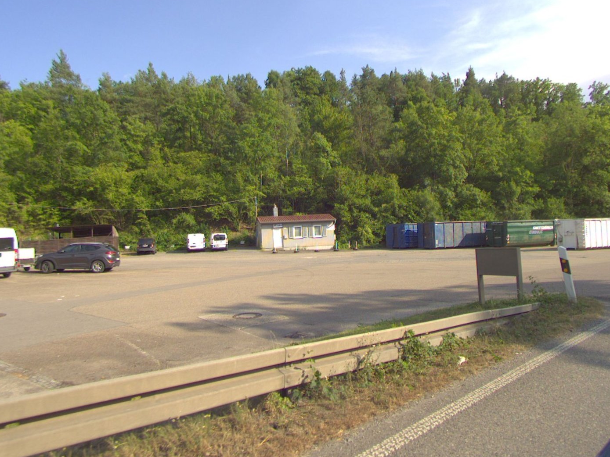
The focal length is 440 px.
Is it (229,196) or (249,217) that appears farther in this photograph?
(249,217)

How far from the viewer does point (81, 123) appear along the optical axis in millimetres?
54825

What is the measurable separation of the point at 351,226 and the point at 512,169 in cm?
2858

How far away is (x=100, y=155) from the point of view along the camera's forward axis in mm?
53260

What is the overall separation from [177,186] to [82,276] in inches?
1317

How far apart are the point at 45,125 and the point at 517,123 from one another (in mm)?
74431

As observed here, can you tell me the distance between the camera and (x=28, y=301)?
13284mm

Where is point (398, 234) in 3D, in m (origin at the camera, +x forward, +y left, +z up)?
(46.18, -9.75, -0.58)

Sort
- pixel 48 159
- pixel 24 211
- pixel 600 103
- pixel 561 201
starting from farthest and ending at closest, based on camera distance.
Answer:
pixel 600 103
pixel 561 201
pixel 48 159
pixel 24 211

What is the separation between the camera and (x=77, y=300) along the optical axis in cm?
1342

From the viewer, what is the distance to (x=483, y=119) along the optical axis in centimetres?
6256

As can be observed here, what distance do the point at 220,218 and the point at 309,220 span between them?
14.7 metres

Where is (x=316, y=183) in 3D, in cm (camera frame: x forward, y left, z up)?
(5638, -146, 554)

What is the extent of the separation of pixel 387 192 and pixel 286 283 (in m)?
38.3

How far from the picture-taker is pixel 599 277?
13.9 m

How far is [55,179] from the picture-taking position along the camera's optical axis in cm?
5121

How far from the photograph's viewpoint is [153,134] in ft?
200

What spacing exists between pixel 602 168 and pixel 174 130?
58.4 meters

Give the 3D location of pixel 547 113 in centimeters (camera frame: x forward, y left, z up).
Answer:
(6301, -3399, 1561)

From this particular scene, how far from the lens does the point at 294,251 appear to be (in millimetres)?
43946

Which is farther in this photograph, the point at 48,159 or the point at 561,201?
the point at 561,201

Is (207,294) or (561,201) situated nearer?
(207,294)

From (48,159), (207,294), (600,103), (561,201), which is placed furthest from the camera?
(600,103)
